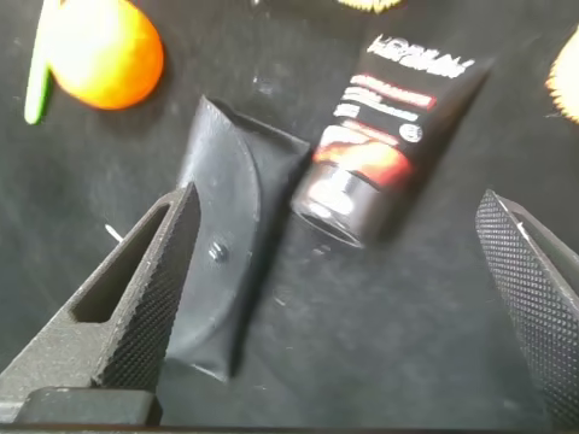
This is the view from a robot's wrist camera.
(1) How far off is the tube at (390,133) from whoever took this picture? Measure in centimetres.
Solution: Around 20.0 cm.
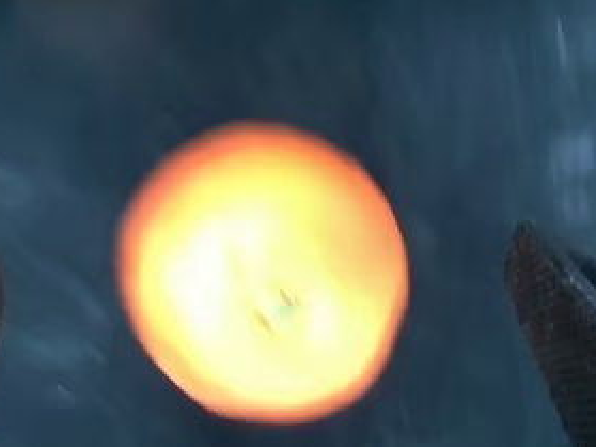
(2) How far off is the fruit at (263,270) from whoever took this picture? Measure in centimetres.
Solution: Around 16.2 cm.
